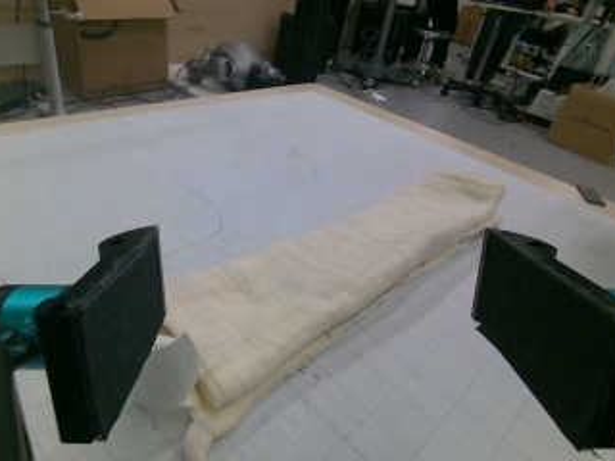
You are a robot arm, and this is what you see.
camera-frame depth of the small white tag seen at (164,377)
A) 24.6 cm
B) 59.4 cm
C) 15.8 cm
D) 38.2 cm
C
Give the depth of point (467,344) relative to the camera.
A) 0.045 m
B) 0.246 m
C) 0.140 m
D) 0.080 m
B
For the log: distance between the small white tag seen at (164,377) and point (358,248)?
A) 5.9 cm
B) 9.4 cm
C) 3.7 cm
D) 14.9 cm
D
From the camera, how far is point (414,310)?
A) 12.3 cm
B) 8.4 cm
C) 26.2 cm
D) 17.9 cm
C
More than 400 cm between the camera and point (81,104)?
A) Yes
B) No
B
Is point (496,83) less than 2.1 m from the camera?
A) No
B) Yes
A
